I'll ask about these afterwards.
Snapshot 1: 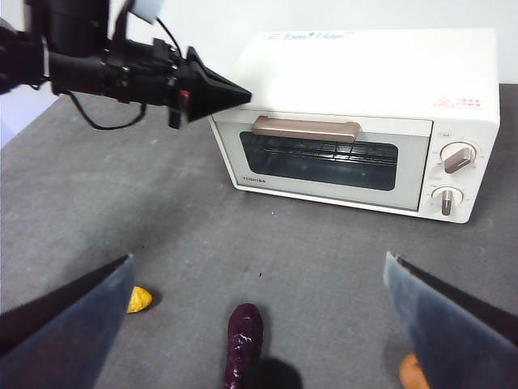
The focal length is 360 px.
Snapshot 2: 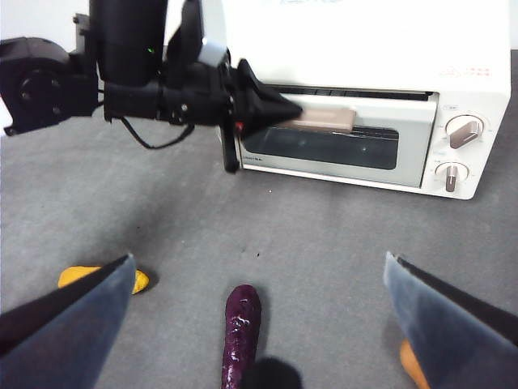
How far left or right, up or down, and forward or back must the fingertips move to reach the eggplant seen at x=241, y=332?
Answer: 2.7 cm left; 23.4 cm down; 22.4 cm forward
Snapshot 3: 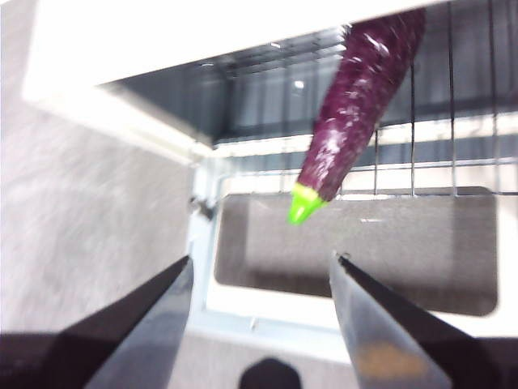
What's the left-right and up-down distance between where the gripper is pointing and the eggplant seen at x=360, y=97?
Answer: 5.6 cm right; 4.7 cm up
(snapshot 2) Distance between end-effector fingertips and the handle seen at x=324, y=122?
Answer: approx. 29.5 cm
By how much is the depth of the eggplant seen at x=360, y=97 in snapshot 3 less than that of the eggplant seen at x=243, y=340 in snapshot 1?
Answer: 23.0 cm
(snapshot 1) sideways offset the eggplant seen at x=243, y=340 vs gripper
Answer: 2.6 cm left
